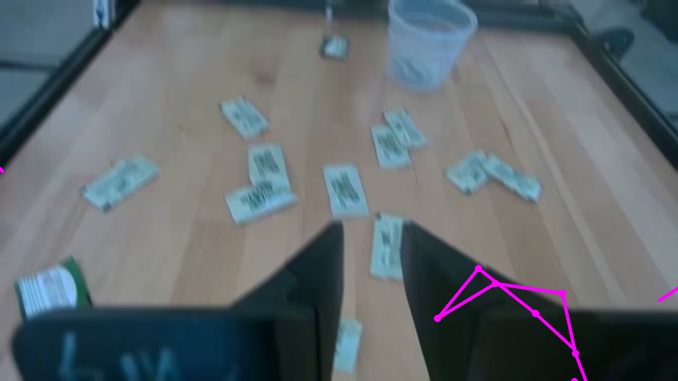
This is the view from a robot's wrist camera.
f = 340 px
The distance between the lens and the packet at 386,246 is 30cm.
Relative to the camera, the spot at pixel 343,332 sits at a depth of 25cm.
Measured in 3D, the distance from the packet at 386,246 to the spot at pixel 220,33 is 40cm.
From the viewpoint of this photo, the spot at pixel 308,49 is 49cm away.
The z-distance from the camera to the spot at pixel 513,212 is 34cm.
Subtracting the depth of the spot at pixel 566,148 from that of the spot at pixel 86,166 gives -8cm.
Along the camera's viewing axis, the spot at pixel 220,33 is 50cm out.
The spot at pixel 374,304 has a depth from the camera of 27cm.
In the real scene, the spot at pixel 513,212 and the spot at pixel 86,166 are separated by 42cm, point to point.
